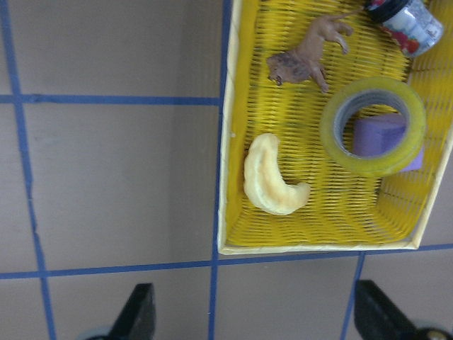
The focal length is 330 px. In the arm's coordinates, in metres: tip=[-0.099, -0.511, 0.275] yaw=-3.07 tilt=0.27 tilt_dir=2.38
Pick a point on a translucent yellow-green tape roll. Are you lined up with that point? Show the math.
Translucent yellow-green tape roll: pixel (365, 92)
Where the gripper would land: (197, 152)
Gap right in the picture ≈ 0.191 m
Gap up in the picture ≈ 0.074 m
Picture right, in the arm's axes = (cos(yaw), sin(yaw)) = (cos(-3.07), sin(-3.07)) = (-0.997, -0.072)
Picture up, in the arm's axes = (-sin(yaw), cos(yaw)) = (0.072, -0.997)
Move = gap right × picture right + gap up × picture up = 0.191 × (-0.997, -0.072) + 0.074 × (0.072, -0.997) = (-0.185, -0.088) m
Goal = tip + move = (-0.099, -0.511) + (-0.185, -0.088) = (-0.284, -0.599) m
Distance to move = √((-0.185)² + (-0.088)²) = 0.205 m
Lined up (within 0.02 m)? 0.205 ≥ 0.02, so no
